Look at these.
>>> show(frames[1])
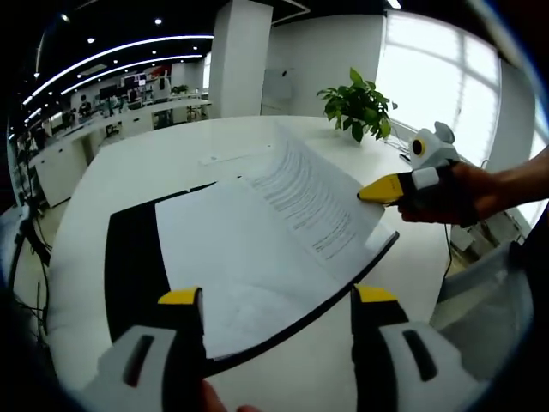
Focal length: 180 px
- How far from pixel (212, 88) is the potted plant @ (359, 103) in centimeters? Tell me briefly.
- Straight line: 267 cm.
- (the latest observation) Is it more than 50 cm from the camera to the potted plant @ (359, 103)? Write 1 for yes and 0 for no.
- 1
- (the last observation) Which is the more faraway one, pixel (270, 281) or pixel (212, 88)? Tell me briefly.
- That's pixel (212, 88).
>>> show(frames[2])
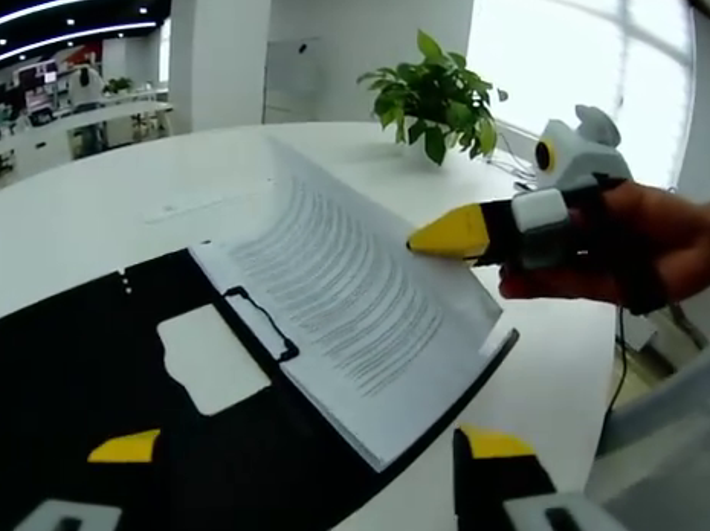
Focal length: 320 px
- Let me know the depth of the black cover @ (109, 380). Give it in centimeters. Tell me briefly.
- Its depth is about 18 cm.
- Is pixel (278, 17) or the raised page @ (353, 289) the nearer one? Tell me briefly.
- The raised page @ (353, 289) is the nearer one.
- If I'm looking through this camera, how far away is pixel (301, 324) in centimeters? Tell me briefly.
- It's 26 cm away.
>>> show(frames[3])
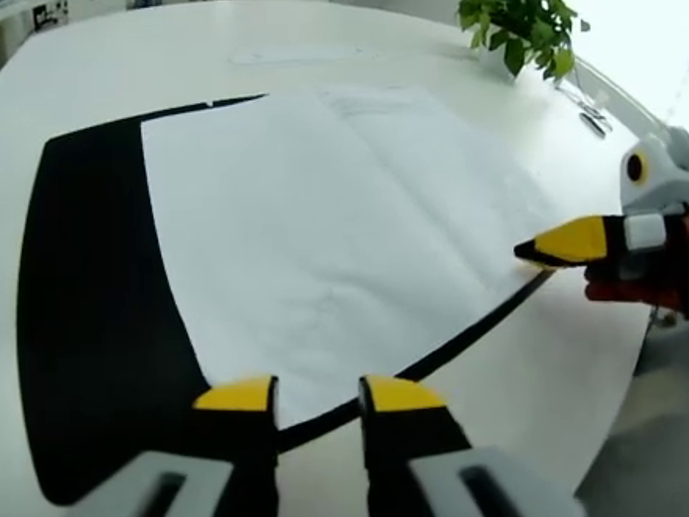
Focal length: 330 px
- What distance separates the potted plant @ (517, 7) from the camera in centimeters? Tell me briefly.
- Looks like 57 cm.
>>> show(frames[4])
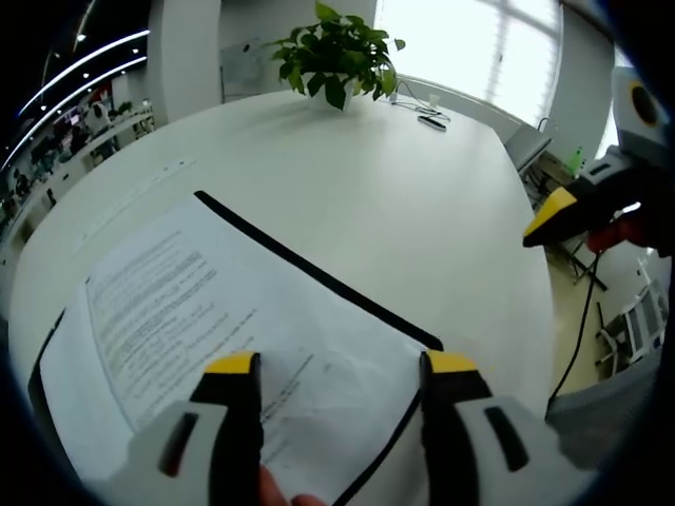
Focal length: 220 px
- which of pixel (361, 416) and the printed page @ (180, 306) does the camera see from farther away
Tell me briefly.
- Probably the printed page @ (180, 306).
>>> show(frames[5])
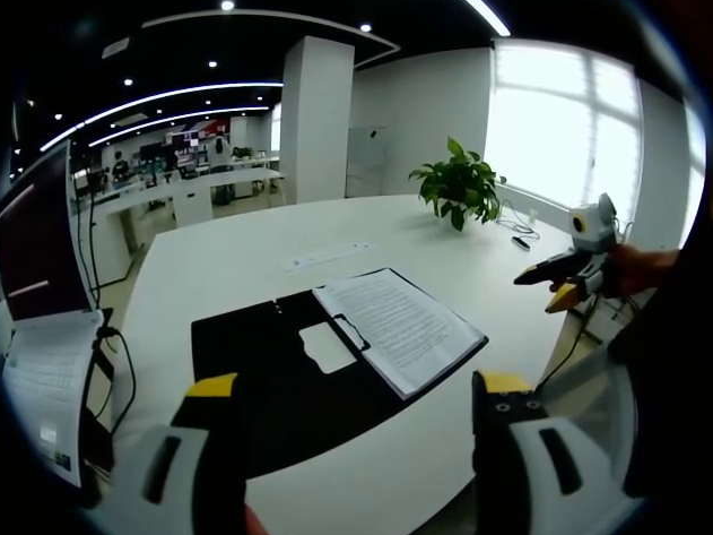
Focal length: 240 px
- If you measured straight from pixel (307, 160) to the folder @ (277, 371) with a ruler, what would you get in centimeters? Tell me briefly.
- They're about 286 cm apart.
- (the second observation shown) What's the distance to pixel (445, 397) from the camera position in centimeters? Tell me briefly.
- Somewhere near 22 cm.
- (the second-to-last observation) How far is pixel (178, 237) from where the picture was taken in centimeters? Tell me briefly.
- 18 cm.
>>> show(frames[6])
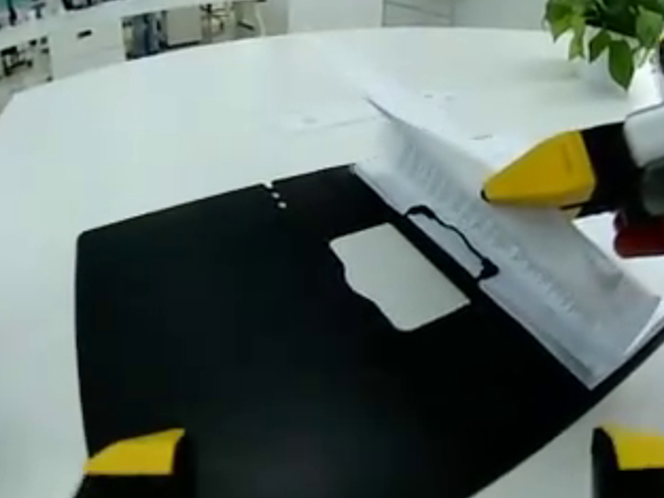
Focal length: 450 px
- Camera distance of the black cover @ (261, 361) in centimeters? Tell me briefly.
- 26 cm, roughly.
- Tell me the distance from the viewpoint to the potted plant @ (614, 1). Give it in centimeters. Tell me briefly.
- About 67 cm.
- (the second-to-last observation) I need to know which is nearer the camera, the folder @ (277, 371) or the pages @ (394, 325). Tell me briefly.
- The nearer one is the folder.
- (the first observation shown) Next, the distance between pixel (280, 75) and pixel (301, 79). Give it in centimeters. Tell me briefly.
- Looks like 50 cm.
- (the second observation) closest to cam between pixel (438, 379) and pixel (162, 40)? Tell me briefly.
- Pixel (438, 379).
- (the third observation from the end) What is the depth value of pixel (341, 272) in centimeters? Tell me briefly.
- 18 cm, roughly.
